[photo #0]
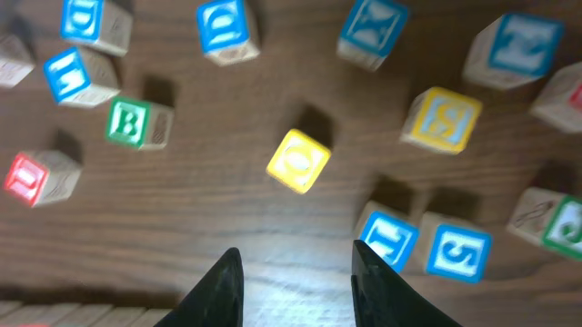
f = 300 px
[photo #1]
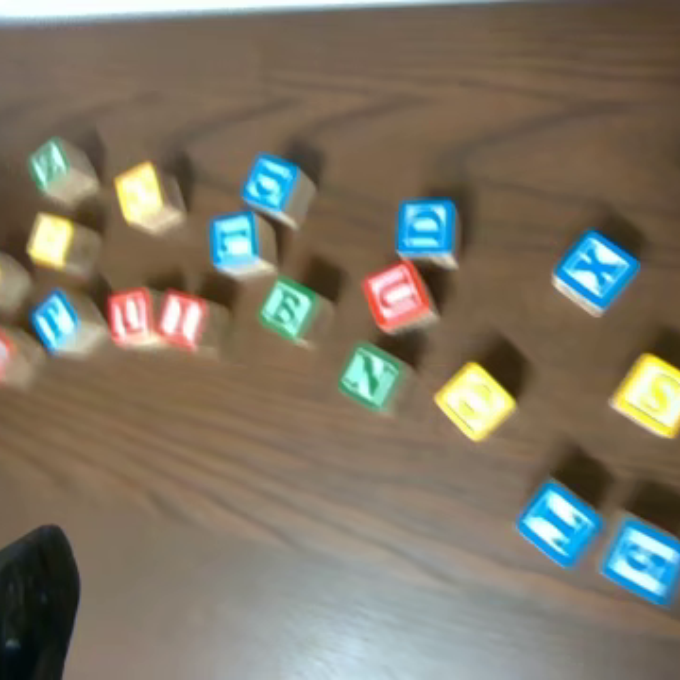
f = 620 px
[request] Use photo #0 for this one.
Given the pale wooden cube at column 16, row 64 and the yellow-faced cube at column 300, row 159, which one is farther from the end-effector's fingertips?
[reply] The pale wooden cube.
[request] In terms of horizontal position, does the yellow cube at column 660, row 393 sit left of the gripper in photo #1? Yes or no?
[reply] No.
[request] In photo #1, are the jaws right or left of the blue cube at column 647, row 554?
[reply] Left.
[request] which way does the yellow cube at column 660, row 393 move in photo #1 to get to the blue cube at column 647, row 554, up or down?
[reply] Down.
